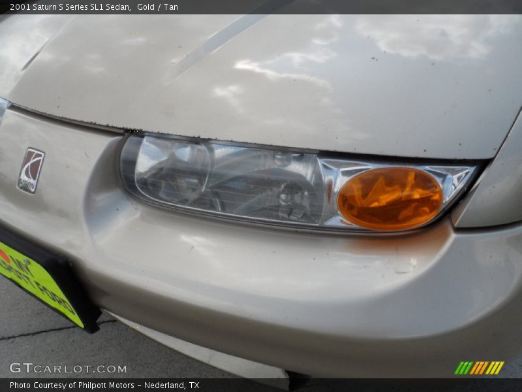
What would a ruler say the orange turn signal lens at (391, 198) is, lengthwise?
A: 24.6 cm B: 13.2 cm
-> B
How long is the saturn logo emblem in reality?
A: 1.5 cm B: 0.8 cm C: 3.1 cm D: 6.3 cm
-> D
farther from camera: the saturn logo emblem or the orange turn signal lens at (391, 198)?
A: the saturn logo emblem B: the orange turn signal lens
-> A
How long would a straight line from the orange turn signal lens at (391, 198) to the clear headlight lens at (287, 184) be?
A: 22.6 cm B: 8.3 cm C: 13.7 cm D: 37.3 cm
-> C
